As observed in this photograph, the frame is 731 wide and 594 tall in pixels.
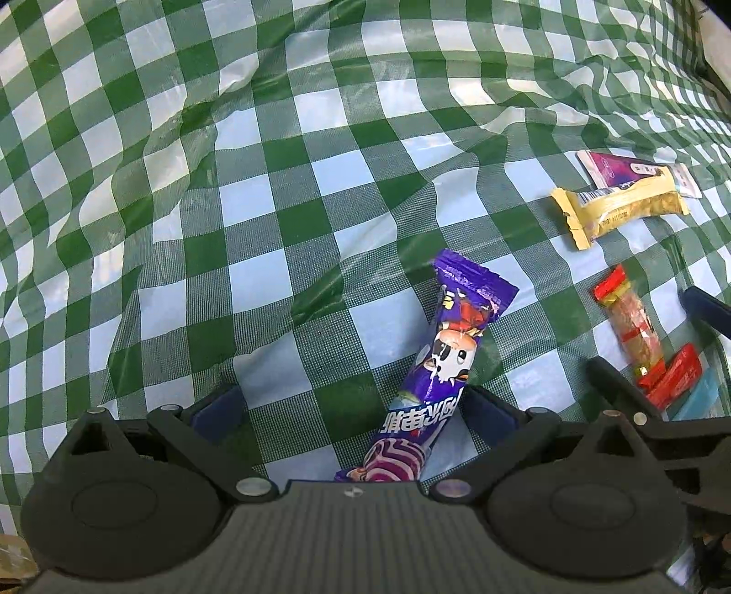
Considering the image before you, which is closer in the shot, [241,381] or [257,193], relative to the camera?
[241,381]

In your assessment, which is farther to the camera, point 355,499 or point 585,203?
point 585,203

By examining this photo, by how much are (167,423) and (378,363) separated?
0.310ft

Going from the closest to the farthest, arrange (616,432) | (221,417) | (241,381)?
(616,432), (221,417), (241,381)

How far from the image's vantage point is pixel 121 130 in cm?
18.2

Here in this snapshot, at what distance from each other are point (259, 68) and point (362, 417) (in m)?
0.230

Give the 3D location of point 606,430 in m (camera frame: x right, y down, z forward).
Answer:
(0.070, 0.035, 0.071)

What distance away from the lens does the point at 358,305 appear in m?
0.159

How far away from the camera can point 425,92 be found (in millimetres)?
216

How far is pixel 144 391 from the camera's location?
15.0cm

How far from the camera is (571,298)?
15.6 centimetres

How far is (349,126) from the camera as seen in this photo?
0.210 meters

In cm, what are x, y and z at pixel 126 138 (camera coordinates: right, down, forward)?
(-16.9, -12.3, 18.6)

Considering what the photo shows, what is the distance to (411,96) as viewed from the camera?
215 millimetres

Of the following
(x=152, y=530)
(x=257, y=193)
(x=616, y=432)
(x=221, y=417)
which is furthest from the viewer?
(x=257, y=193)

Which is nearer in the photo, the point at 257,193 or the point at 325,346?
the point at 325,346

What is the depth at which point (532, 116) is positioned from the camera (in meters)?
0.189

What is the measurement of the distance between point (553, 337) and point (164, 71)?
0.973 ft

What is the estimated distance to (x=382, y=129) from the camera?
0.685 ft

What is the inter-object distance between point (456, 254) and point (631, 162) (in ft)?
0.631

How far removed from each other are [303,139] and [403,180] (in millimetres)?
75

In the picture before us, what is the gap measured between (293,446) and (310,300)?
6.9 centimetres

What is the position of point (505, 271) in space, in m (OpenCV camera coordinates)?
(0.077, -0.017, 0.163)
